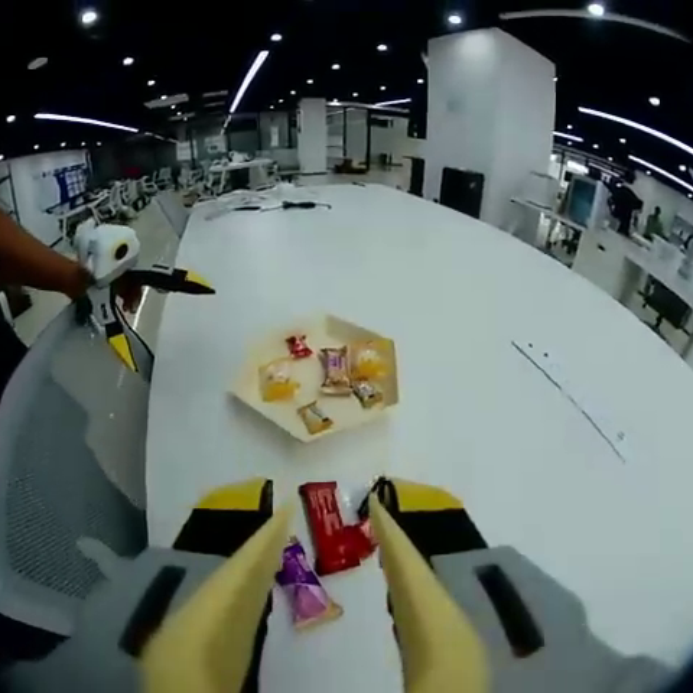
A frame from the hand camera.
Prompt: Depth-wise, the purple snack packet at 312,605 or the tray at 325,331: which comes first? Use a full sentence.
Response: In the comparison between the purple snack packet at 312,605 and the tray at 325,331, the closer to the camera is the purple snack packet.

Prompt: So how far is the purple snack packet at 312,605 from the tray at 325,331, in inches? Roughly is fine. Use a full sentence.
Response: The distance separating the purple snack packet at 312,605 and the tray at 325,331 is roughly 15 in.

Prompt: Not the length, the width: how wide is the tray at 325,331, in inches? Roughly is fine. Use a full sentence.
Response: The breadth of the tray at 325,331 is about 8 in.

